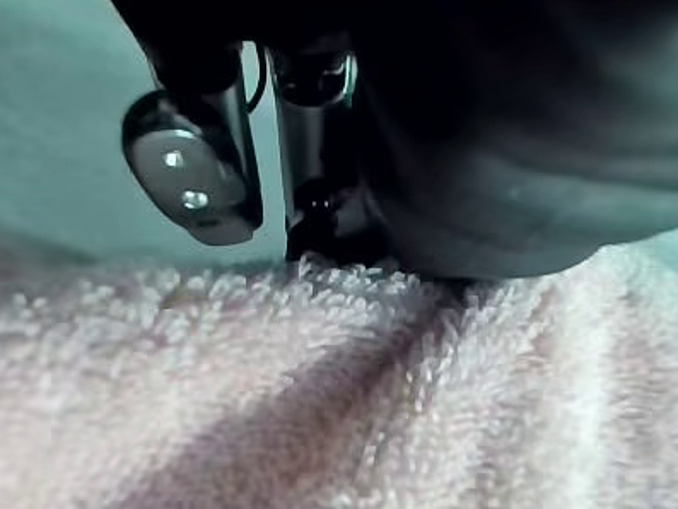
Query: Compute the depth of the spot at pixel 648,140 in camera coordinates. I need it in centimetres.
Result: Around 6.5 cm.
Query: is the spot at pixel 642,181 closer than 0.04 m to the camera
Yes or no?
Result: no
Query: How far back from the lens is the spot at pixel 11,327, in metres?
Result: Roughly 0.097 m from the viewpoint.
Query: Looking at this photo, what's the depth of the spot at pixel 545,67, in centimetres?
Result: I'd say 6.6 cm.
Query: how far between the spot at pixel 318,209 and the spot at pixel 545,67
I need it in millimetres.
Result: 66 mm or so.
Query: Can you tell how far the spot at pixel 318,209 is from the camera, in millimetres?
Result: Approximately 122 mm.
